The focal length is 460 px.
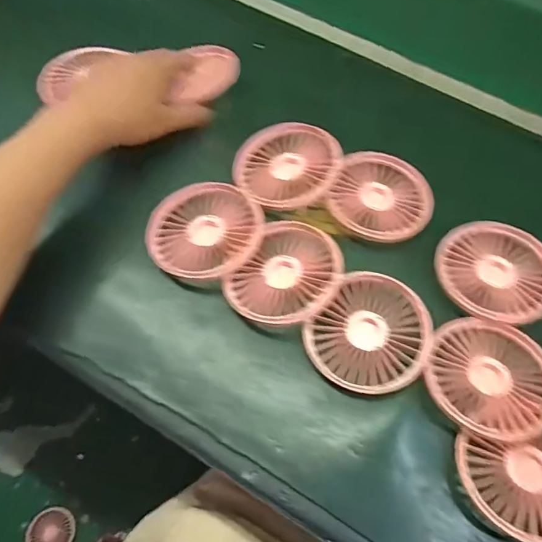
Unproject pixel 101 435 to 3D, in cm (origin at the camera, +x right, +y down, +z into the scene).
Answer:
(-36.3, 35.4, 98.8)

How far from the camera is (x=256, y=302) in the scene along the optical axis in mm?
341

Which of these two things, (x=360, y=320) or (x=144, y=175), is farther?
(x=144, y=175)

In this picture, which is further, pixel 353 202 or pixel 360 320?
pixel 353 202

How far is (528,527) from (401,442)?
0.086m

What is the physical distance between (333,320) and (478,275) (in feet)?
0.398

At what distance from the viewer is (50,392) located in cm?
102.3

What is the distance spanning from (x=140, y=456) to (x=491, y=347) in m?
0.843

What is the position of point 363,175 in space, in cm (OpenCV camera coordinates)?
(8.2, -8.4, 39.9)

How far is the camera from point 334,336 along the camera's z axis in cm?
33.2

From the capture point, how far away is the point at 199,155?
44.6 centimetres

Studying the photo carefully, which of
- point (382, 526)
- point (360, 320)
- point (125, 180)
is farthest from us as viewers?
point (125, 180)

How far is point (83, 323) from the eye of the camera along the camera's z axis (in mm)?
366

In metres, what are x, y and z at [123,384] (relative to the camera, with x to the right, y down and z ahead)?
(-0.105, 0.081, 0.328)

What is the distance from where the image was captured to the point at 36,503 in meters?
0.926

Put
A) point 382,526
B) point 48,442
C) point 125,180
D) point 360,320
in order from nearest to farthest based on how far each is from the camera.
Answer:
1. point 382,526
2. point 360,320
3. point 125,180
4. point 48,442

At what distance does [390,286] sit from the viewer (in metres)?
0.346

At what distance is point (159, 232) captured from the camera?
14.66 inches

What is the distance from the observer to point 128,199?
432mm

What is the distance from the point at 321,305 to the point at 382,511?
0.465 feet

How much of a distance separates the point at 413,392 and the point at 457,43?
522mm

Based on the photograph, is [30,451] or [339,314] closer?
[339,314]

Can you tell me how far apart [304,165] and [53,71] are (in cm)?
25.9
